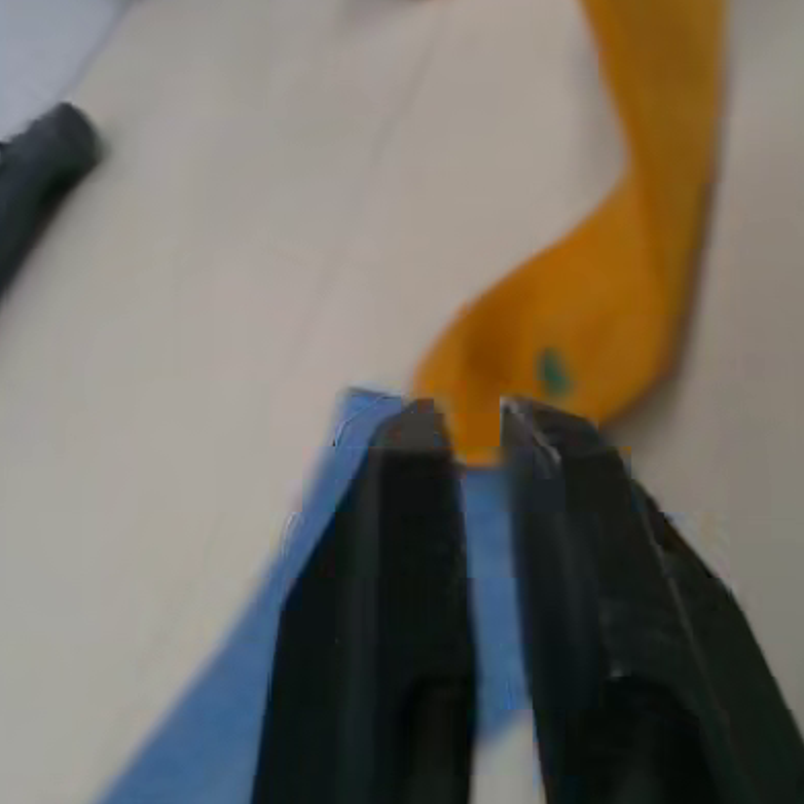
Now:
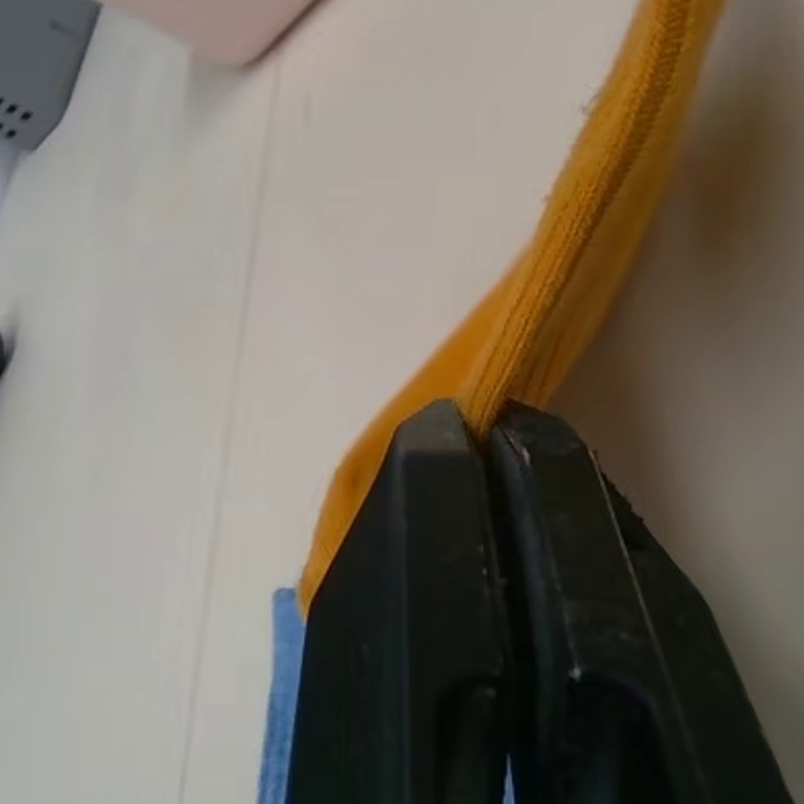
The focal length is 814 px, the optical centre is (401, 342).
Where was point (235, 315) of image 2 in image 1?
[356, 188]
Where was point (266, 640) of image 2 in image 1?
[332, 422]
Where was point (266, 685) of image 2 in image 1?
[325, 452]
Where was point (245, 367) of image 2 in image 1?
[358, 228]
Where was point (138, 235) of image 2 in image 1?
[267, 98]
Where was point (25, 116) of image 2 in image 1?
out of view
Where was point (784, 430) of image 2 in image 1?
[774, 358]
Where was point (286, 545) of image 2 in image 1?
[367, 362]
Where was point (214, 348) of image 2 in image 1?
[330, 208]
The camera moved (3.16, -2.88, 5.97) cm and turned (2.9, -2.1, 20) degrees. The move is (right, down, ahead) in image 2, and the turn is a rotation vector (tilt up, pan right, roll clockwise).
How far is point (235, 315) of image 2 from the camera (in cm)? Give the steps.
Match in image 1: (356, 188)
Lens distortion: small
Corrected for the turn = (356, 188) rotated by (-2.9, 2.1, -20) degrees = (343, 249)
Disparity in x = 343 - 235 = 108 px
Pixels from centre = 343 - 401 = -58 px
Depth = (focal length · move right - pixels from centre · move ahead) / disparity = (814 · 3.16 - (-58) · 5.97) / 108 = (2572.24 - (-346.26)) / 108 = 2918.5 / 108 = 27.0 cm
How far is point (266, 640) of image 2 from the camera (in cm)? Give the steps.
Match in image 1: (332, 422)
Lens distortion: small
Corrected for the turn = (332, 422) rotated by (-2.9, 2.1, -20) degrees = (400, 477)
Disparity in y = 477 - 640 = -163 px
Pixels from centre = 477 - 342 = 135 px
Depth = (focal length · move down - pixels from centre · move ahead) / disparity = (814 · (-2.88) - 135 · 5.97) / (-163) = (-2344.32 - 805.95) / (-163) = -3150.27 / (-163) = 19.3 cm
